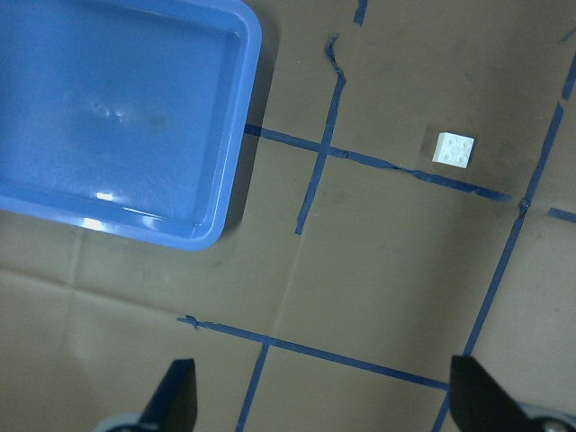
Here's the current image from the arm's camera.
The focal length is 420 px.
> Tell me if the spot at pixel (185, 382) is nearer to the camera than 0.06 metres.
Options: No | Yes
No
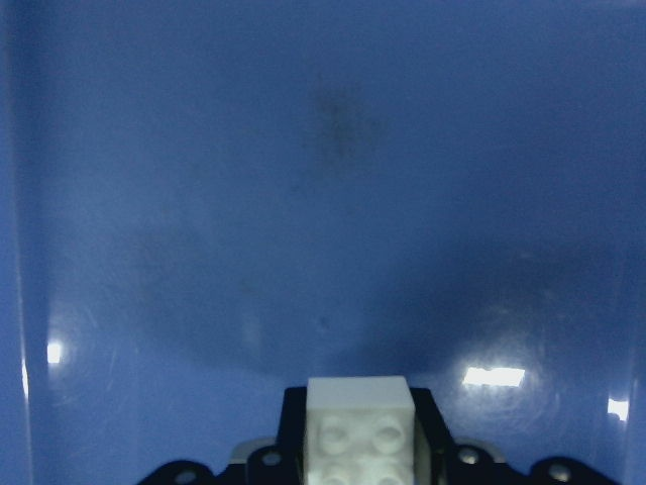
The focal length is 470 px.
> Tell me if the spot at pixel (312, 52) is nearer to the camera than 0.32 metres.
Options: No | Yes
Yes
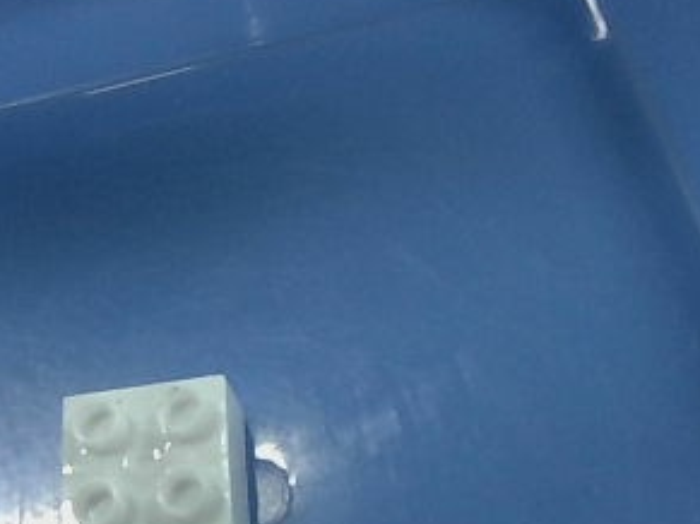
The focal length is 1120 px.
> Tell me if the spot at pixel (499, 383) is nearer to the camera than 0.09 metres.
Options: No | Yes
No
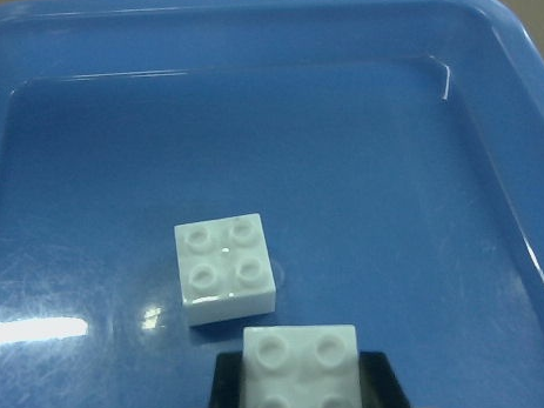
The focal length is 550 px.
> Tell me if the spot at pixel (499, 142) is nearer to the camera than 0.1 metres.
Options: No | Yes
No
